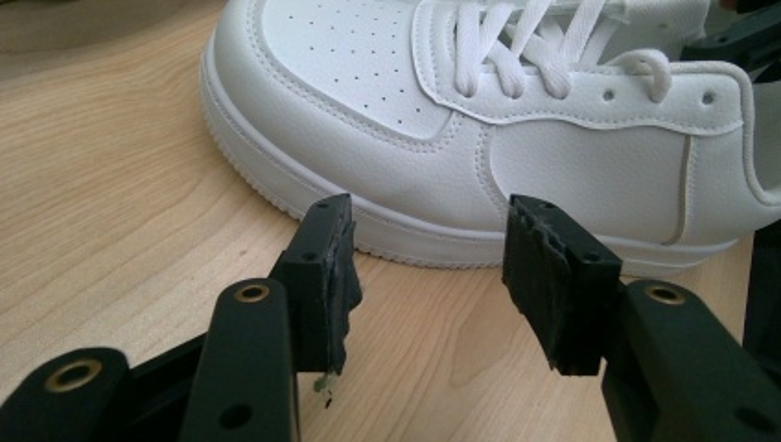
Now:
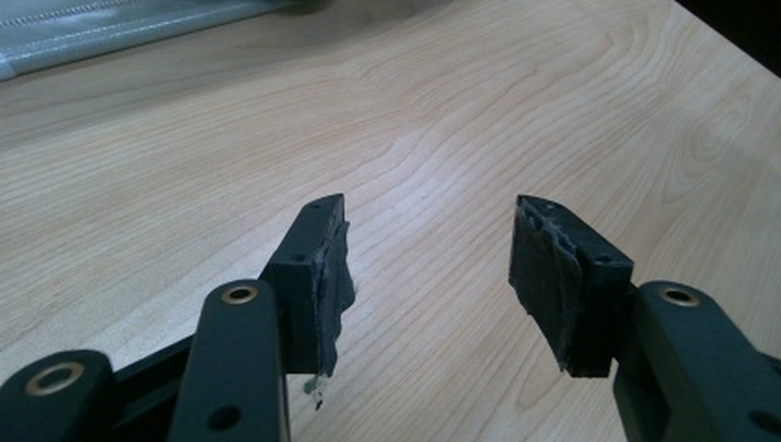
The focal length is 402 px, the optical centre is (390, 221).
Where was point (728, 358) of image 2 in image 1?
on the gripper
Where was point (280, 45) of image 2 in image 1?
[33, 48]
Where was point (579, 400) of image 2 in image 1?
out of view
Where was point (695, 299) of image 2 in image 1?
on the gripper
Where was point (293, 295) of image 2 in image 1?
on the gripper
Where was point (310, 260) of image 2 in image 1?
on the gripper
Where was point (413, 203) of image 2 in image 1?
[223, 263]
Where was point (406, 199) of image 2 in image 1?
[213, 259]
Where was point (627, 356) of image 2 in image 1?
on the gripper
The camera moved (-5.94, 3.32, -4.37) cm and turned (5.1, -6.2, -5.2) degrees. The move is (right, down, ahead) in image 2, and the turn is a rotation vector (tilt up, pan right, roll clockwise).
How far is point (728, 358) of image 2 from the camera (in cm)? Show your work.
Same point in image 1: it moves with the camera, so can't triangulate
Depth by eye: about 5.5 cm
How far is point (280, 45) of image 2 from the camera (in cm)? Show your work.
Same point in image 1: (33, 48)
Lens distortion: small
With the camera's turn undone = (33, 48) rotated by (-5.1, 6.2, 5.2) degrees = (128, 75)
Parallax in x = 128 - 280 = -152 px
Pixels from centre = 128 - 390 = -262 px
Depth = (focal length * move right - pixels from centre * move ahead) / parallax = (402 * (-5.94) - (-262) * (-4.37)) / (-152) = (-2387.88 - 1144.94) / (-152) = -3532.82 / (-152) = 23.2 cm
